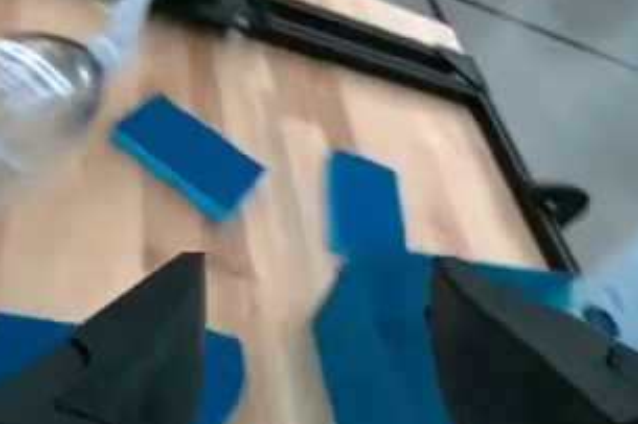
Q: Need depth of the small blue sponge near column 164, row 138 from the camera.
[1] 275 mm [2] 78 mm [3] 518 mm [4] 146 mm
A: [3]
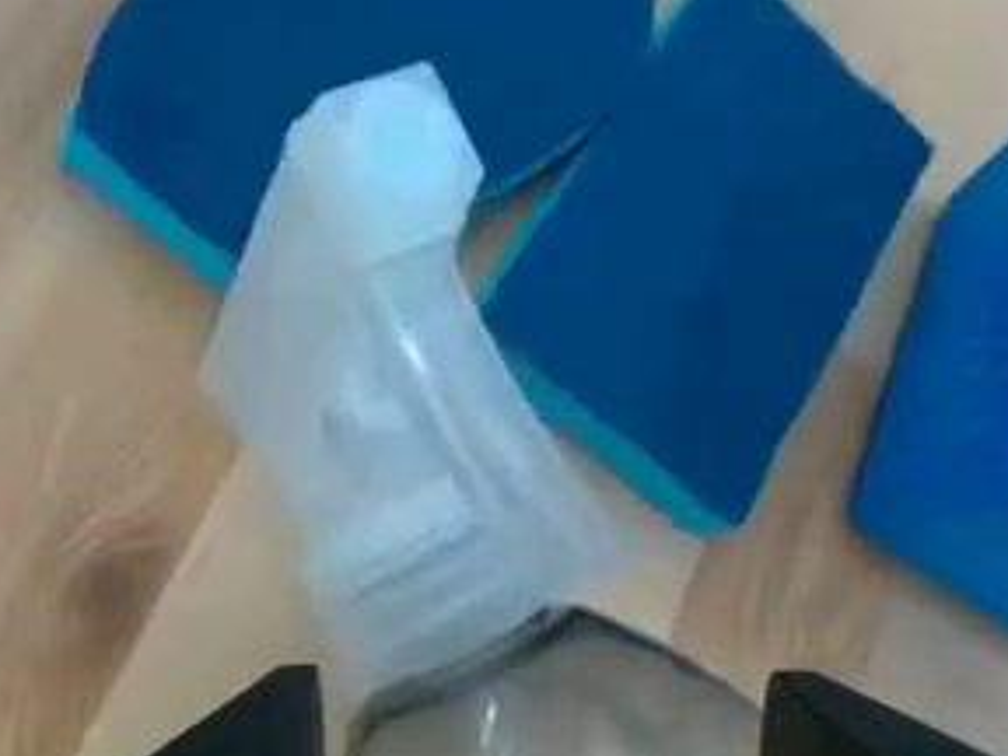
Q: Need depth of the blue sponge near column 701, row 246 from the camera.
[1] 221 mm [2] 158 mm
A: [1]
